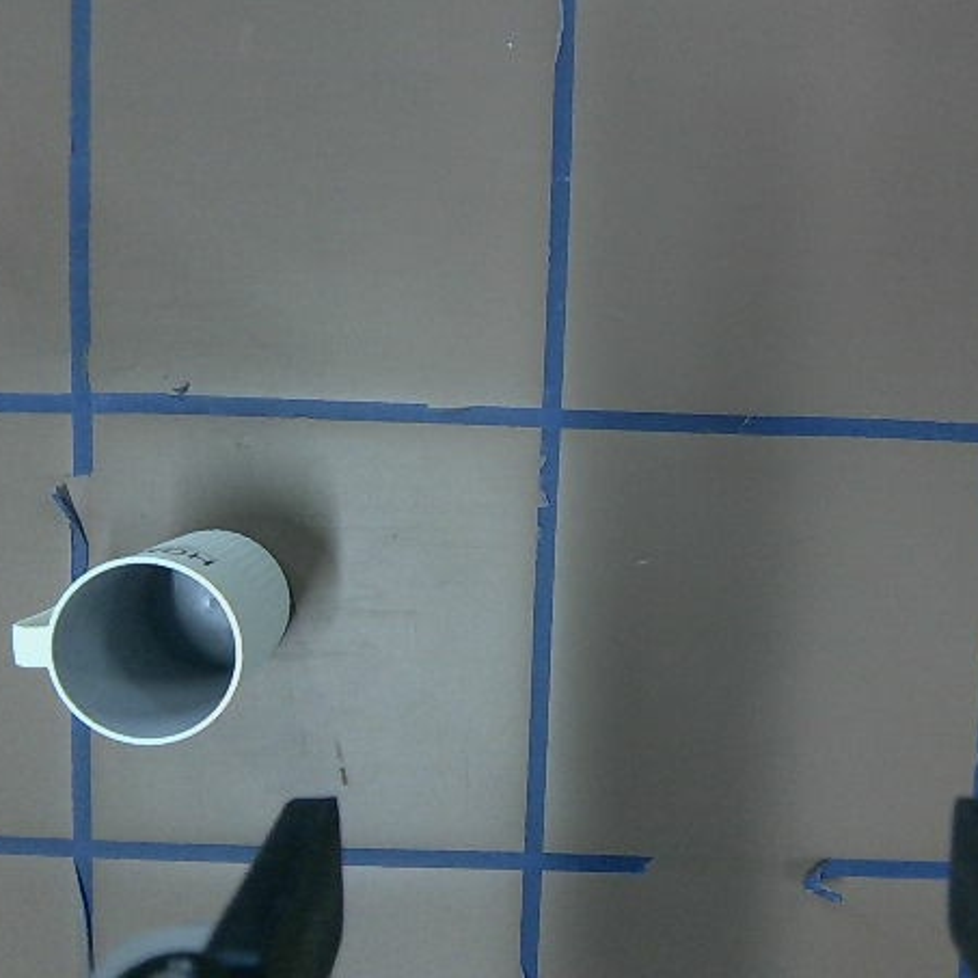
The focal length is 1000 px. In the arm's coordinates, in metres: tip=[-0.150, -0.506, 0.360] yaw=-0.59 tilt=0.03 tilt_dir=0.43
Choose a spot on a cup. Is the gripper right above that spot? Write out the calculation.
Cup: at (150, 642)
Going straight down, the gripper lands at: (574, 516)
Gap right in the image: about -0.219 m
Gap up in the image: about -0.061 m
Image right, in the arm's axes = (cos(yaw), sin(yaw)) = (cos(-0.59), sin(-0.59)) = (0.831, -0.556)
Image up, in the arm's axes = (-sin(yaw), cos(yaw)) = (0.556, 0.831)
Move = gap right * image right + gap up * image up = -0.219 * (0.831, -0.556) + (-0.061) * (0.556, 0.831) = (-0.216, 0.071) m
Target = tip + move = (-0.150, -0.506) + (-0.216, 0.071) = (-0.366, -0.435) m
Length of the move = sqrt((-0.216)^2 + 0.071^2) = 0.227 m
Lined up (within 0.02 m)? 0.227 >= 0.02, so no
